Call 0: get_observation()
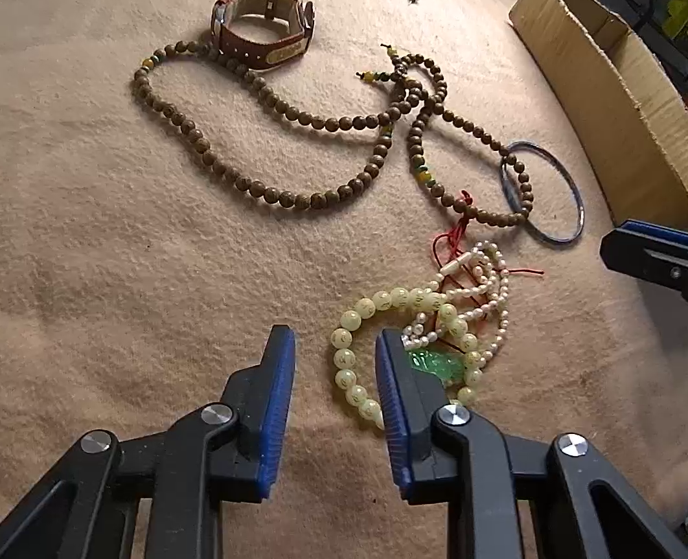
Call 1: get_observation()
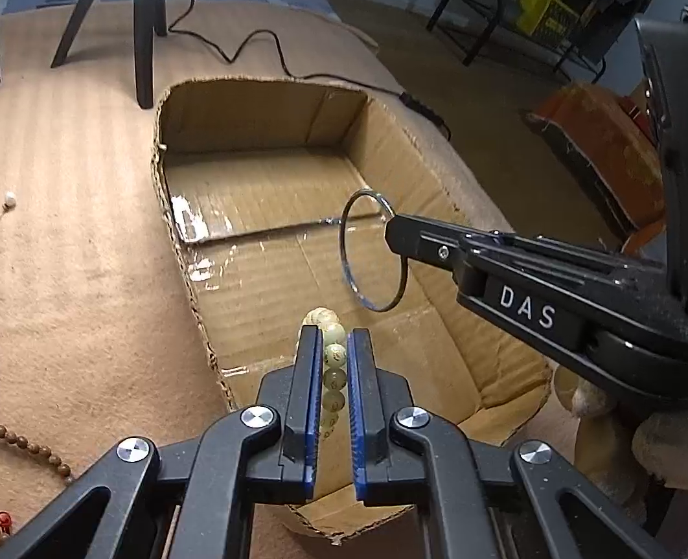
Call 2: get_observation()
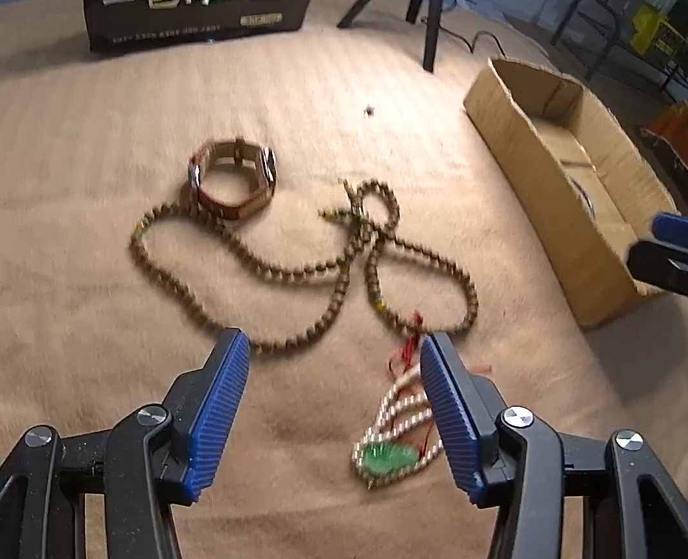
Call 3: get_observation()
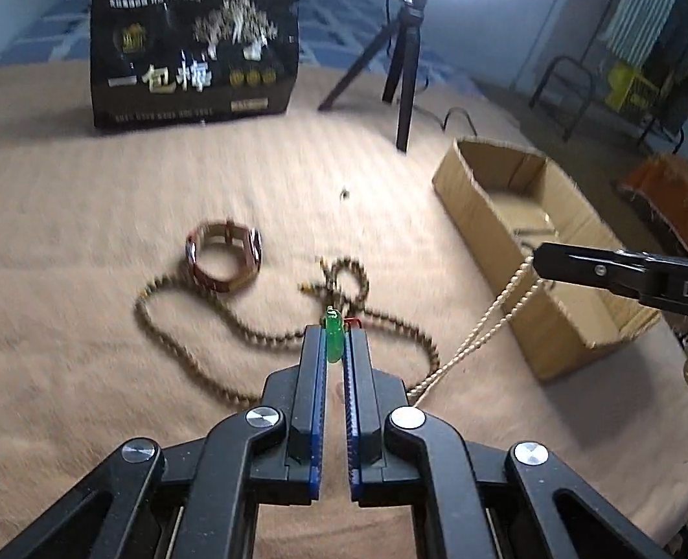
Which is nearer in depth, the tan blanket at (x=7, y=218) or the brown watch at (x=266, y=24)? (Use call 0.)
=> The tan blanket.
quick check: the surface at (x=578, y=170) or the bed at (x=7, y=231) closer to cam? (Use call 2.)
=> The bed at (x=7, y=231).
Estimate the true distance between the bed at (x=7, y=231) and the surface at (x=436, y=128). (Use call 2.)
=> 0.360 m.
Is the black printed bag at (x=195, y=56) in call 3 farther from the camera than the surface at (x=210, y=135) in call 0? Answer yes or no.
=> Yes.
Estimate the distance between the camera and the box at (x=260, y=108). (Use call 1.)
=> 0.265 m.
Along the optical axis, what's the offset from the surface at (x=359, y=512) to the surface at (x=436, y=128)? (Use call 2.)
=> 0.166 m.
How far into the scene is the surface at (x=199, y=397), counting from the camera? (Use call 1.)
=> 0.194 m.
